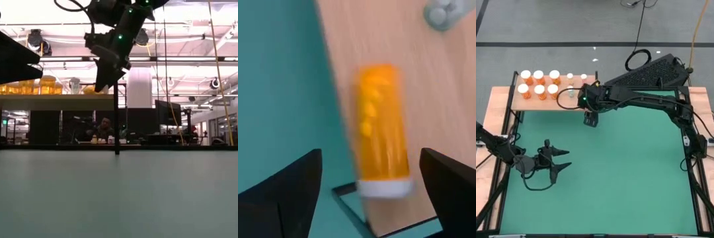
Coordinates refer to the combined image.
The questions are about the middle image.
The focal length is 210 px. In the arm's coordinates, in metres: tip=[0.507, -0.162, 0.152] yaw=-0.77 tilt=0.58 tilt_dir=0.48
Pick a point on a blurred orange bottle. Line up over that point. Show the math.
Blurred orange bottle: pixel (382, 129)
Spot straight below the gripper: (370, 156)
Offset right in the picture: about 0.004 m
Offset up in the picture: about 0.013 m
Picture right, in the arm's axes = (cos(yaw), sin(yaw)) = (cos(-0.77), sin(-0.77)) = (0.718, -0.696)
Picture up, in the arm's axes = (-sin(yaw), cos(yaw)) = (0.696, 0.718)
Move = offset right * picture right + offset up * picture up = 0.004 * (0.718, -0.696) + 0.013 * (0.696, 0.718) = (0.012, 0.007) m
Goal = tip + move = (0.507, -0.162) + (0.012, 0.007) = (0.519, -0.155) m
Length of the move = sqrt(0.012^2 + 0.007^2) = 0.014 m
Lined up before moving (within 0.02 m)? 0.014 < 0.02, so yes
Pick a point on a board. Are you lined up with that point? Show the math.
Board: pixel (468, 119)
Spot straight below the gripper: (370, 156)
Offset right in the picture: about 0.068 m
Offset up in the picture: about 0.023 m
Picture right, in the arm's axes = (cos(yaw), sin(yaw)) = (cos(-0.77), sin(-0.77)) = (0.718, -0.696)
Picture up, in the arm's axes = (-sin(yaw), cos(yaw)) = (0.696, 0.718)
Move = offset right * picture right + offset up * picture up = 0.068 * (0.718, -0.696) + 0.023 * (0.696, 0.718) = (0.065, -0.031) m
Goal = tip + move = (0.507, -0.162) + (0.065, -0.031) = (0.572, -0.193) m
Length of the move = sqrt(0.065^2 + (-0.031)^2) = 0.072 m
Lined up (within 0.02 m)? 0.072 >= 0.02, so no
